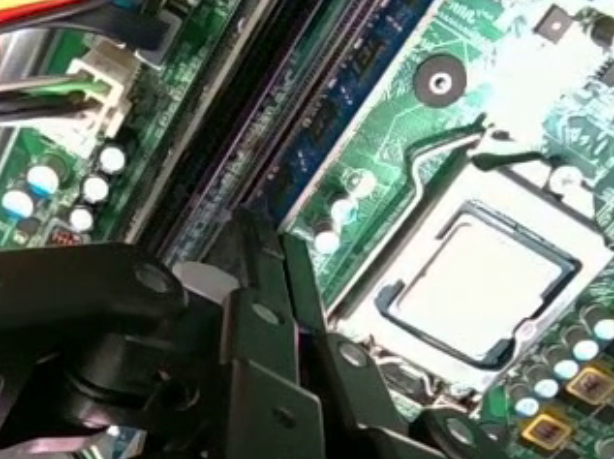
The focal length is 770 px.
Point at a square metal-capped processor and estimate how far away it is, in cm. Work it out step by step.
Location: (481, 268)
Edges: (405, 359), (547, 190)
Size in the image = √((547 - 405)² + (359 - 190)²) = 221 px
True size ≈ 5.5 cm
Distance = focal length × true size / size in the image = 770 × 5.5 / 221 = 19.2 cm
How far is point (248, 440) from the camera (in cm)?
8.8
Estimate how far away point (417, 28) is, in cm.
16.7
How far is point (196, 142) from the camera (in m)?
0.18
